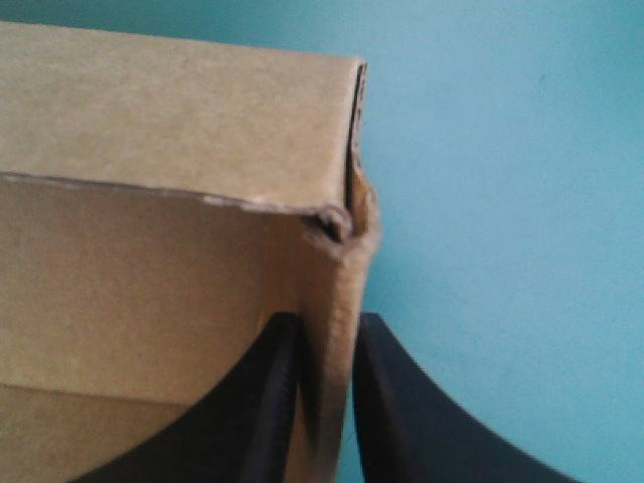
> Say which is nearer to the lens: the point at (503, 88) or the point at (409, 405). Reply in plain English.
That's the point at (409, 405).
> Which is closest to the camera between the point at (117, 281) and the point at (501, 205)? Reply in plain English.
That's the point at (117, 281).
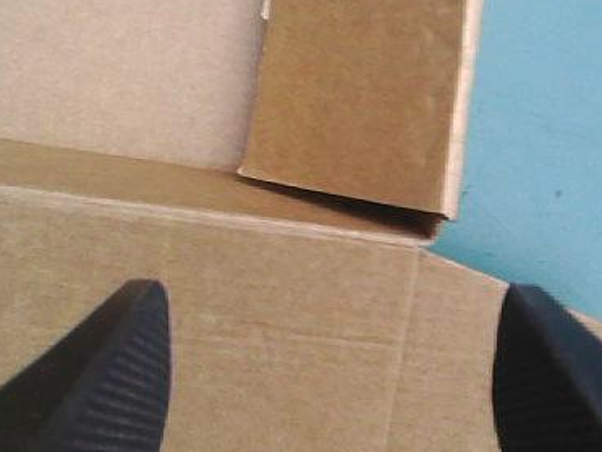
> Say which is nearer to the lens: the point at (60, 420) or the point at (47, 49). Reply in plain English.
That's the point at (60, 420).
